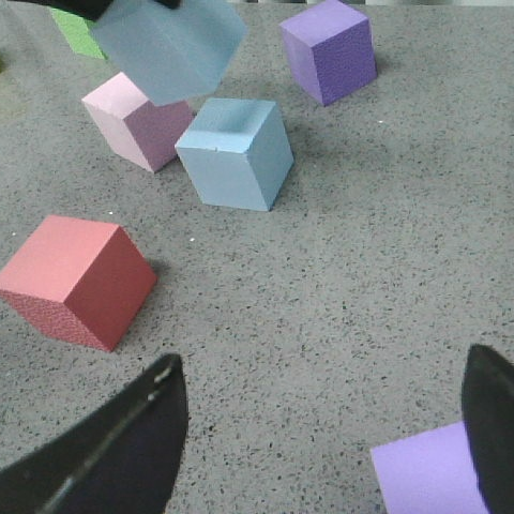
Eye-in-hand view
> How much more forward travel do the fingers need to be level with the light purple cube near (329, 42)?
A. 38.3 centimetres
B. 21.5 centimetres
A
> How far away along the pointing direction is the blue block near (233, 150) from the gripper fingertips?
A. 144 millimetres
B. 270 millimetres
B
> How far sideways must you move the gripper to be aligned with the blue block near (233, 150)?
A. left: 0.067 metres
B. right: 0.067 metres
A
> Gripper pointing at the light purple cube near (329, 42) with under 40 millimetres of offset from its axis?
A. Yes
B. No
B
